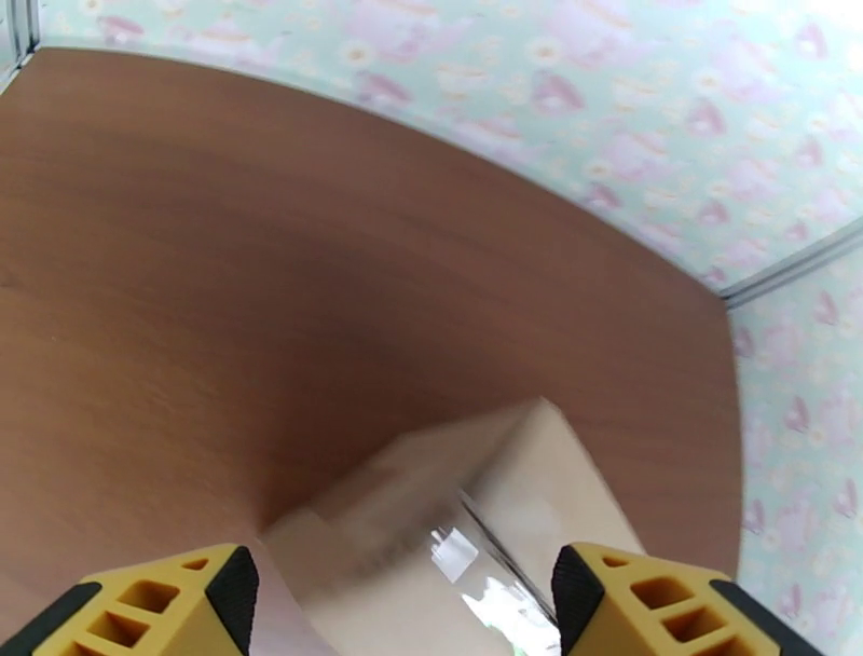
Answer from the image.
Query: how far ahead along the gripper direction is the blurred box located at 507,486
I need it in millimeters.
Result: 64
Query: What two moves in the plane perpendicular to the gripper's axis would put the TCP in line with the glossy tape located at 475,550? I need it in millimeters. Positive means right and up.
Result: (22, -59)
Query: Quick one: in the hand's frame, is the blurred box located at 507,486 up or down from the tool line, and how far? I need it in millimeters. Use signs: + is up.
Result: -43
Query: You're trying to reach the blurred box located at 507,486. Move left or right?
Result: right
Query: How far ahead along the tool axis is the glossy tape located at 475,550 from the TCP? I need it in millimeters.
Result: 45
